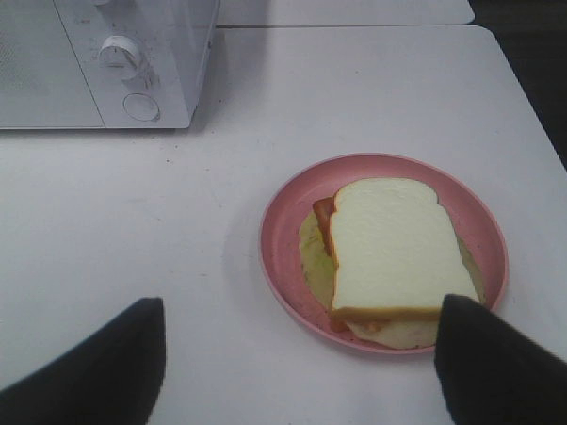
The arm's lateral step to align the jaws with the round button near (141,106) is 15.9 centimeters left.
Checking the knob near (121,53) against the whole sandwich near (392,250), the one nearer my gripper is the whole sandwich.
The range from the camera to the round pink plate near (282,204) is 44.2 centimeters.
